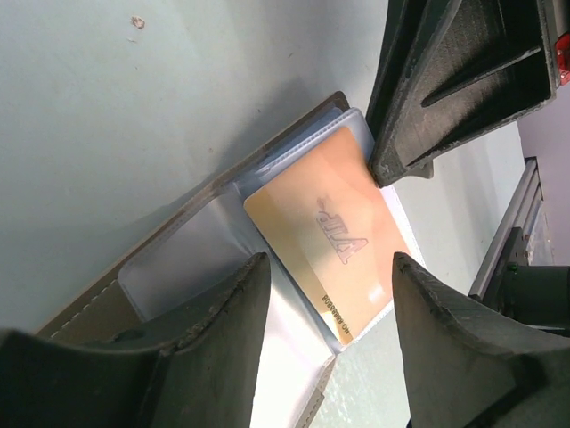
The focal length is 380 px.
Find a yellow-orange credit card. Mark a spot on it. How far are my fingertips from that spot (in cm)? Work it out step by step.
Where the fingertips would meet: at (330, 261), depth ≈ 14.9 cm
Yellow-orange credit card: at (320, 214), depth ≈ 16.0 cm
Forward = object depth − fingertip depth = 16.0 − 14.9 = 1.1 cm
Right of the fingertips ≈ -0.4 cm
Down from the fingertips ≈ -1.8 cm
Total distance = √(forward² + right² + down²) = √(1.1² + (-0.4)² + (-1.8)²) = 2.1 cm
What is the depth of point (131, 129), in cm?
12.0
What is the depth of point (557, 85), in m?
0.157
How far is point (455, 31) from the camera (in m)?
0.147
